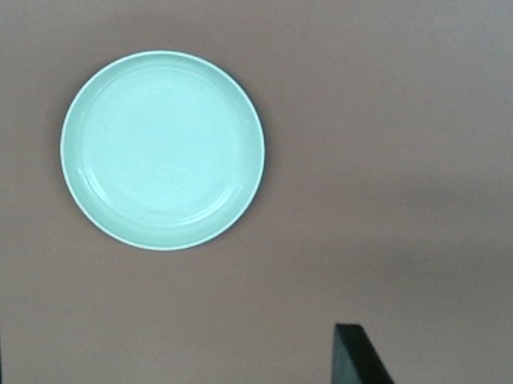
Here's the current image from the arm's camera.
(1) How far away from the fingertips is the blue plate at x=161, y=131? Give it in centimeters.
Solution: 41.2 centimetres
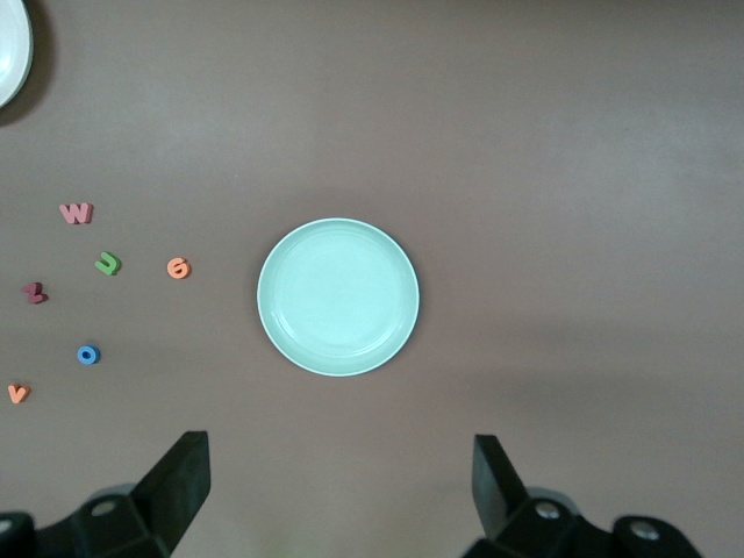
(2) How far away from the fingertips is the blue plate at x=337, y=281? Give it in centimeters.
Solution: 41.1 centimetres
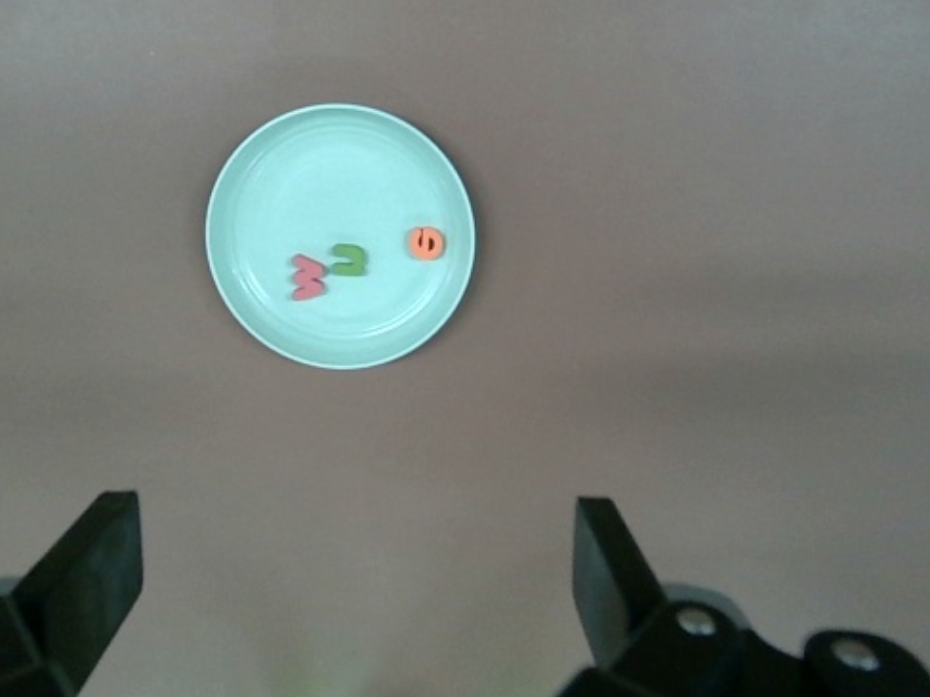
(3) How far away from the fingertips is the blue plate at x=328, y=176? Give it in centimeters.
Solution: 40.8 centimetres
